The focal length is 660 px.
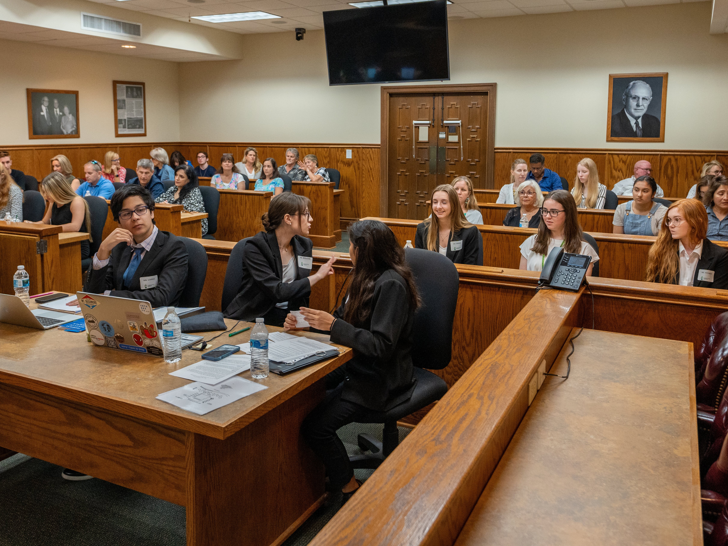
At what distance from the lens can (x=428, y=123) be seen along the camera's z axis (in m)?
9.42

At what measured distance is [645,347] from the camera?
2559 millimetres

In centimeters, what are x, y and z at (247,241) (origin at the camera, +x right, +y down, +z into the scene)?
(-55, -15, 309)

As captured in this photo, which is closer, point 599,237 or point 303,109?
point 599,237

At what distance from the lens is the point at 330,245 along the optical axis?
8.59 meters

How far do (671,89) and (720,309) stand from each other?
20.8 feet

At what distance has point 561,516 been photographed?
4.64 feet

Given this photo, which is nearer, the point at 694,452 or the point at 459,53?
the point at 694,452

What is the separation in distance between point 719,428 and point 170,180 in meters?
7.81

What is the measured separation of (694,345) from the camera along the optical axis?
2.75 meters

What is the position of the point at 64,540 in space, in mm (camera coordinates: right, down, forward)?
(-1078, 961, 2341)

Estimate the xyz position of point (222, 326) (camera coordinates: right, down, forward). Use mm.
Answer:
(-551, 206, 2543)

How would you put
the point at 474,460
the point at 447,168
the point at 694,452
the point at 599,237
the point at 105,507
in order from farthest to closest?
the point at 447,168, the point at 599,237, the point at 105,507, the point at 694,452, the point at 474,460

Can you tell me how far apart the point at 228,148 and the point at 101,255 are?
827 centimetres

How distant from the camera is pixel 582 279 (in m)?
2.79

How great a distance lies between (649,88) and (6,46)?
824 centimetres

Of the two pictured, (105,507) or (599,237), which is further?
(599,237)

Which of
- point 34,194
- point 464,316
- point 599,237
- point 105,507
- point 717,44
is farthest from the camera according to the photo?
point 717,44

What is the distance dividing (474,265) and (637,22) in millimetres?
5984

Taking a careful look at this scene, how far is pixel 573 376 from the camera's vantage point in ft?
7.33

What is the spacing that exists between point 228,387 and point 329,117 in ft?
28.0

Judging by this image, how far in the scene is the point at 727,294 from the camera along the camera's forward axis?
8.90 feet

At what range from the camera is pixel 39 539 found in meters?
2.35
